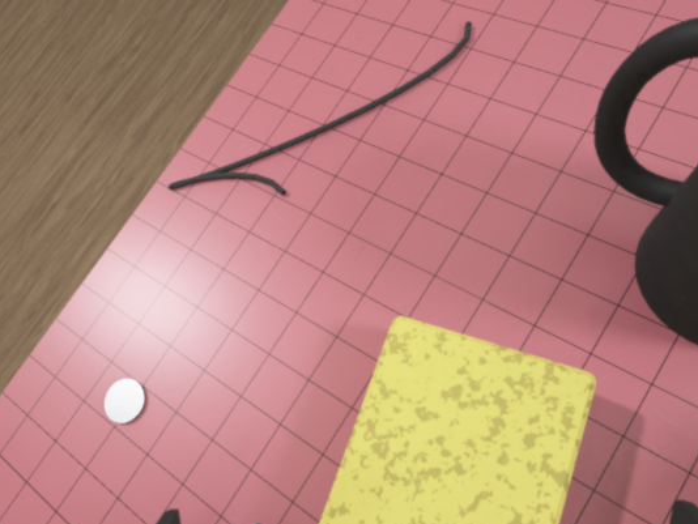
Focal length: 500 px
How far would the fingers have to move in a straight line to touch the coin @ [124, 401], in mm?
178 millimetres.
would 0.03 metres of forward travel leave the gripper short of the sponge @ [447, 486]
Yes.
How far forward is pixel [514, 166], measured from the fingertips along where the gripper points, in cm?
16 centimetres.
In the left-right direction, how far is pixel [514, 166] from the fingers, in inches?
Right 3 inches.
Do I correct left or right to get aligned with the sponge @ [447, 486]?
Right.
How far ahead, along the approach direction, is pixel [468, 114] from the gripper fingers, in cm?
18 centimetres.
